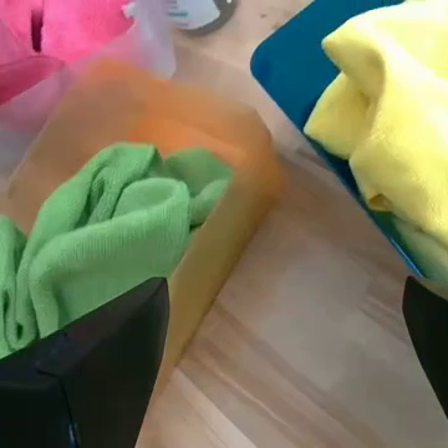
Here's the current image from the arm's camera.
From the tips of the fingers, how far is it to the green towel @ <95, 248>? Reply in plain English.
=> The Euclidean distance from the gripper fingertips to the green towel is 15.6 cm.
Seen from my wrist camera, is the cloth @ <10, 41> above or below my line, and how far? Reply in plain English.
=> To bring the jaws onto the cloth @ <10, 41> vertically in the wrist view, the gripper should travel 8.7 cm up.
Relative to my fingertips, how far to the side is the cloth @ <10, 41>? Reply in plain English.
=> The side offset from the fingertips to the cloth @ <10, 41> works out to 24.9 cm left.
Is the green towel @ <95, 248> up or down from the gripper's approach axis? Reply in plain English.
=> In gripper coordinates, pointing straight at the green towel @ <95, 248> requires the gripper to move down.
